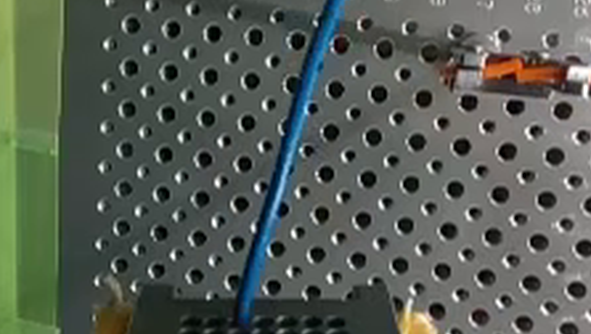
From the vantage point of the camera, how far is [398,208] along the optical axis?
0.379 metres

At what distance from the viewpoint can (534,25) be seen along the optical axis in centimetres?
35.8

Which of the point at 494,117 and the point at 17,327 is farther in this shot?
the point at 17,327

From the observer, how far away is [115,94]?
15.30 inches

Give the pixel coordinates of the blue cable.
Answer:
[298, 136]

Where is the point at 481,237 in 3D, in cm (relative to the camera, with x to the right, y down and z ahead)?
(8.6, 3.3, 37.6)

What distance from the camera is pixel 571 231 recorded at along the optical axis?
37.0 centimetres

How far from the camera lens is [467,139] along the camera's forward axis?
1.212 feet

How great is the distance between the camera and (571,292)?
14.82 inches

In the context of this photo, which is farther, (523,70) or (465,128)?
(465,128)

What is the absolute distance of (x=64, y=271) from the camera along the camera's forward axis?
407mm

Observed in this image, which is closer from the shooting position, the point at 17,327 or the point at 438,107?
the point at 438,107

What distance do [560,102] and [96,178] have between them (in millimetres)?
222

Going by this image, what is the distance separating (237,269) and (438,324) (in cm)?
10.2

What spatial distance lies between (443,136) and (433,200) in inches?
1.18

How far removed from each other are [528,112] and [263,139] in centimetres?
12.0

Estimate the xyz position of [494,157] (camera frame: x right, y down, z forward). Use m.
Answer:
(0.090, -0.004, 0.369)

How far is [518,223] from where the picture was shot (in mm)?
373
